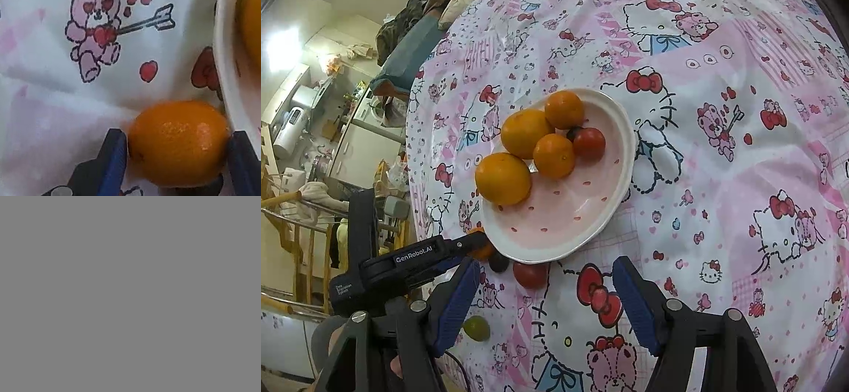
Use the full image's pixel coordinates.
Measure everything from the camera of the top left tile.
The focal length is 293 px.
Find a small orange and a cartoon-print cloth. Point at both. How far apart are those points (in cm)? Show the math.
Small orange: pixel (179, 142), depth ≈ 11.1 cm
Cartoon-print cloth: pixel (7, 69), depth ≈ 10.3 cm
Gap across the image ≈ 7.4 cm
Depth gap = 11.1 - 10.3 = 0.8 cm
Total distance = √(gap across the image² + depth gap²) = √(7.4² + 0.8²) = 7.4 cm
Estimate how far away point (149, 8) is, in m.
0.133
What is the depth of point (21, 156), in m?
0.105
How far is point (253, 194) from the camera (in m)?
0.080
